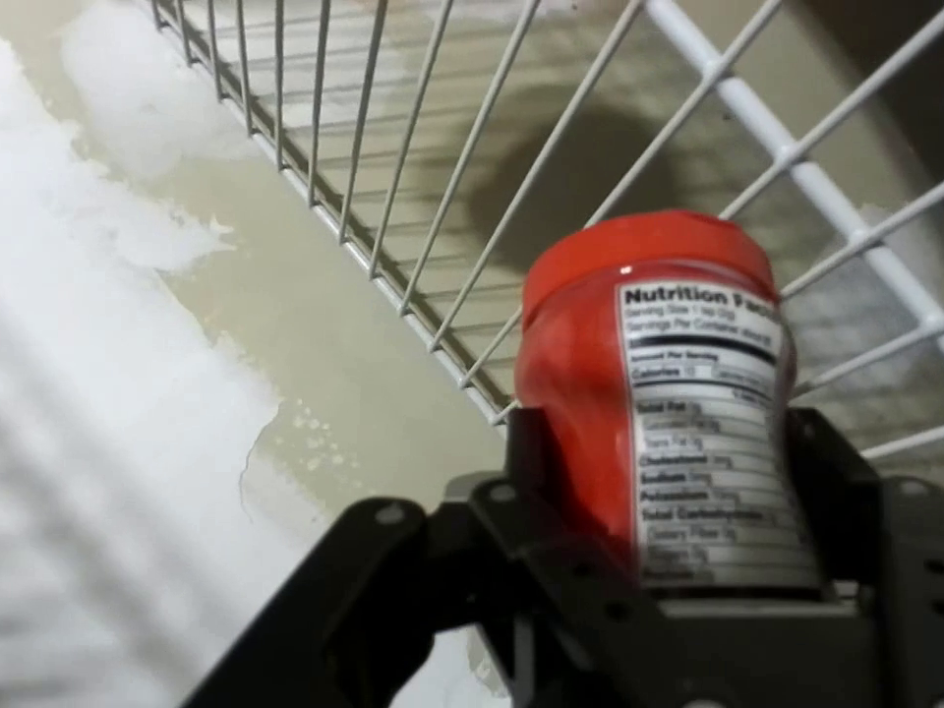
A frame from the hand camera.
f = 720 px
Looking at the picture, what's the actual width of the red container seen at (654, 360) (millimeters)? 49 mm
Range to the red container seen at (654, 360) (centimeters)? 14.0 cm
